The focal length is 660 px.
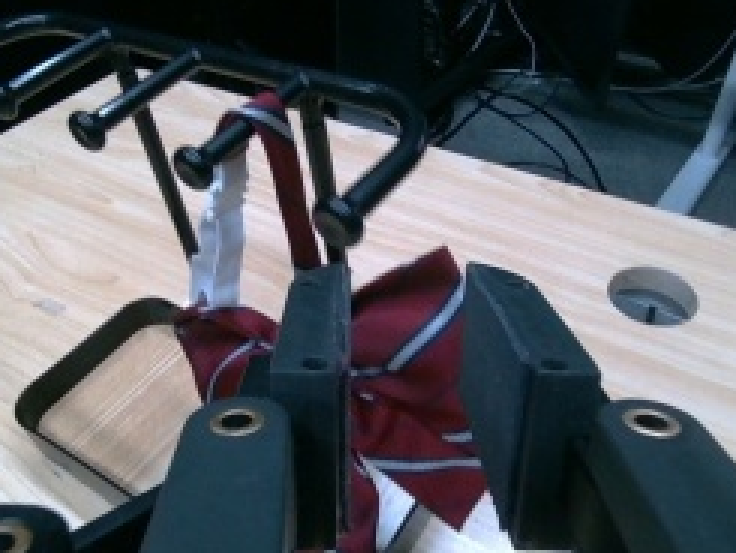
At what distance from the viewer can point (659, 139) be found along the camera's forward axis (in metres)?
1.705

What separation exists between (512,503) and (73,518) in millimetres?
282

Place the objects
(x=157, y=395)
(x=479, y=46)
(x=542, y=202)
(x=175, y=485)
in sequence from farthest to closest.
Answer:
(x=479, y=46) → (x=542, y=202) → (x=157, y=395) → (x=175, y=485)

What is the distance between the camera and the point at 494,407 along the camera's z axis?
87mm

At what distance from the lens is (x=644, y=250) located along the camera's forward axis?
1.360ft

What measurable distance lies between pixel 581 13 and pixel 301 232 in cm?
161.7

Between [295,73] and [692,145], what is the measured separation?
5.616 ft

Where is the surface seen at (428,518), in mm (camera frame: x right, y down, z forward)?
(26, 106, 282)

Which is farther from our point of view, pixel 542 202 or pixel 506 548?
pixel 542 202

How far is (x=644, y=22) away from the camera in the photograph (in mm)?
1907

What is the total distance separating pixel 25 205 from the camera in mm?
497

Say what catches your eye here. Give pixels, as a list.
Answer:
- dark red striped bow tie (395,374)

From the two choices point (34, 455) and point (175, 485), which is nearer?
point (175, 485)

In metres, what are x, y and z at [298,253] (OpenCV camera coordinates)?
(-0.022, -0.007, 0.208)

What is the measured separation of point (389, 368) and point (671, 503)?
169 mm

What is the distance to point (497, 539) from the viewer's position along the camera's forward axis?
28.0cm

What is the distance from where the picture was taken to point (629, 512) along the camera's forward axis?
6.1 cm

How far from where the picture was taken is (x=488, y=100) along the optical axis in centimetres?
186.6
